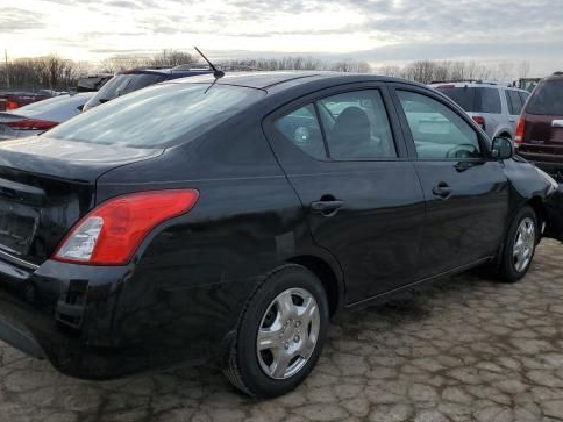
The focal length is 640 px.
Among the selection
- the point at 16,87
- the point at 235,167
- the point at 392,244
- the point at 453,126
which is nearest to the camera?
the point at 235,167

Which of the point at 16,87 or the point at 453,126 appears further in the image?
the point at 16,87

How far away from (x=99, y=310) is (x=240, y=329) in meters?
0.70

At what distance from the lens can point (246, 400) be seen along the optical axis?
3181mm

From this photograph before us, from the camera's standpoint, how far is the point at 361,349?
3896mm

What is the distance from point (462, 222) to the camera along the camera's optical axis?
174 inches

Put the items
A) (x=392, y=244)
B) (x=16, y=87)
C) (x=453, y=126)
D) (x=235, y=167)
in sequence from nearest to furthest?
(x=235, y=167), (x=392, y=244), (x=453, y=126), (x=16, y=87)

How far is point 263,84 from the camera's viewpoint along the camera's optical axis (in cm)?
355

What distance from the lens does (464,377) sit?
3.56 metres

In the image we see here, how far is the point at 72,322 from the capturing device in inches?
98.6

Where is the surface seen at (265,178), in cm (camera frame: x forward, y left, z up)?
(306, 8, 16)

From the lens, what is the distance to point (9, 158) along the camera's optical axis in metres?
2.95

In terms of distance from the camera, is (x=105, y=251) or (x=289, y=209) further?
(x=289, y=209)

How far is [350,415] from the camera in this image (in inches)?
121

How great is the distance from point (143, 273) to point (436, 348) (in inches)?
84.8

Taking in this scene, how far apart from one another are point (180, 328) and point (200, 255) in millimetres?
328

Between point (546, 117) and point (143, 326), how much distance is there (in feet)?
25.1

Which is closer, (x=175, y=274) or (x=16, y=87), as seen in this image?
(x=175, y=274)

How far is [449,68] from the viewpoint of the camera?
204 ft

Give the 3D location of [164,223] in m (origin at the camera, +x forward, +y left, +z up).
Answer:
(2.61, 0.49, -0.05)

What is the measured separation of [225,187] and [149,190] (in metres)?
0.38

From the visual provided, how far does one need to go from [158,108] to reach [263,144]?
2.55 feet

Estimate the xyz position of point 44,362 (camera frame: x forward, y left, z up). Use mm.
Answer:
(3578, 1365, -872)
